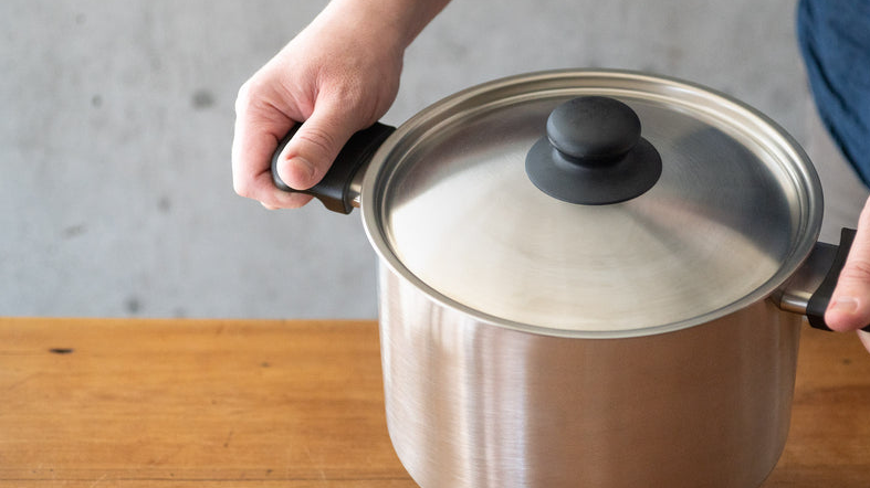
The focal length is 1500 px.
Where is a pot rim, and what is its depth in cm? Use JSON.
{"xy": [603, 84], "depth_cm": 83.9}
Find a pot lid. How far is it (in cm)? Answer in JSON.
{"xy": [577, 233], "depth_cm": 71.8}
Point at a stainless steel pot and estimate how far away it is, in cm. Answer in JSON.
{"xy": [591, 300], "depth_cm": 69.1}
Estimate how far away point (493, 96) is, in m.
0.832
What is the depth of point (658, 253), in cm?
71.2
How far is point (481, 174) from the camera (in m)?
0.758
